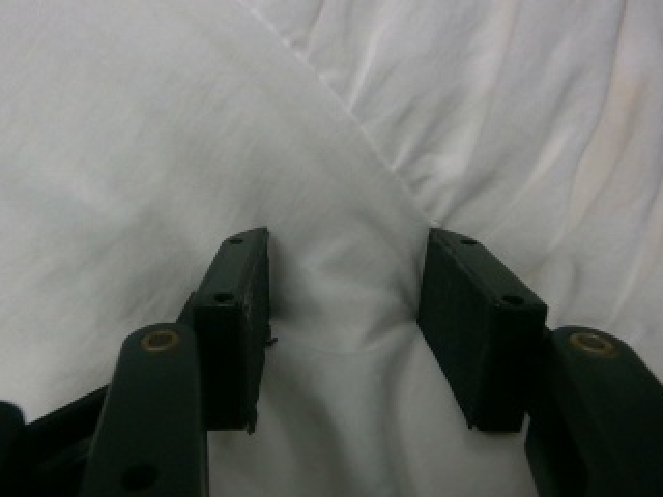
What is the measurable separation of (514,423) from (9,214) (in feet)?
0.495

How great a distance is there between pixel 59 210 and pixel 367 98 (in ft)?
0.324

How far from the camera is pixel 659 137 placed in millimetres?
150

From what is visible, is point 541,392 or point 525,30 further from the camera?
point 525,30

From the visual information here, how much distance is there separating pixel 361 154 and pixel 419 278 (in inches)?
1.57

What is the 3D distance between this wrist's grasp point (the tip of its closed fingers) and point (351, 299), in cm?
0.9

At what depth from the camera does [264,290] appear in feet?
0.331

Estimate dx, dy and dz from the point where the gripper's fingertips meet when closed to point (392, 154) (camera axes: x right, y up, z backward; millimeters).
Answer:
(17, 34, -21)

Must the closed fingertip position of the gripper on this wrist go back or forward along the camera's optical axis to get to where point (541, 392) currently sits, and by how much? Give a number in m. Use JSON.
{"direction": "back", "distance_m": 0.041}

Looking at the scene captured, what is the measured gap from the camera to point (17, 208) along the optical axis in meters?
0.134

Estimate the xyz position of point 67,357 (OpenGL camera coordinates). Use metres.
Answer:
(-0.064, -0.026, -0.105)

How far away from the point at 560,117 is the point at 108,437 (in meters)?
0.151

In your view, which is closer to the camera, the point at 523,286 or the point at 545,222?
the point at 523,286

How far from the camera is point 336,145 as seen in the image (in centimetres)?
13.4

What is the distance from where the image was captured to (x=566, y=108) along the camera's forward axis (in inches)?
5.83

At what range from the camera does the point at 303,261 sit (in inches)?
4.84

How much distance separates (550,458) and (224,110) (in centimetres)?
12.4

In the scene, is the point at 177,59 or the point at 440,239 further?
the point at 177,59

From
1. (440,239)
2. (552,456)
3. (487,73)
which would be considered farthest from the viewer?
(487,73)

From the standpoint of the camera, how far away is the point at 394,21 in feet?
0.489

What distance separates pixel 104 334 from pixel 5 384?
23 millimetres

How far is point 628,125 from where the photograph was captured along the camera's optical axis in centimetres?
15.1

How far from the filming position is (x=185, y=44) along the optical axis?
15.4cm

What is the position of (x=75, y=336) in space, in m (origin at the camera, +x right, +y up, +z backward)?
(-0.064, -0.022, -0.108)

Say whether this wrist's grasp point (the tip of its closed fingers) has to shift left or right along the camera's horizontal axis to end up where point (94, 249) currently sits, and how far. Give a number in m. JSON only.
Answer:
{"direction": "left", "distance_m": 0.066}

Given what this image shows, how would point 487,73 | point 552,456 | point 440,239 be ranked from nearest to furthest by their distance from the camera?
point 552,456 < point 440,239 < point 487,73

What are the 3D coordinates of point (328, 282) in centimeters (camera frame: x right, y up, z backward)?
(-0.1, -0.9, -12.0)
